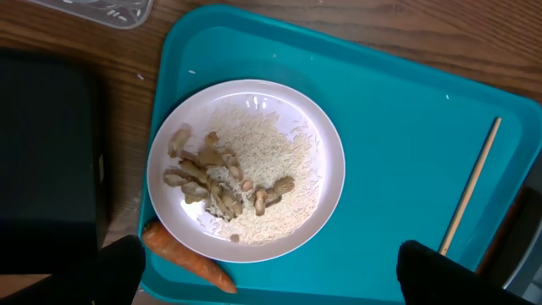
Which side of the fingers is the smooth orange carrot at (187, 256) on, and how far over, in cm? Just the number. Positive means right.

-8.3

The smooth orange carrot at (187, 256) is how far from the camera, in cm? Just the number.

27.2

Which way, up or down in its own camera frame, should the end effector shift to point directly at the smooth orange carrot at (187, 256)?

down

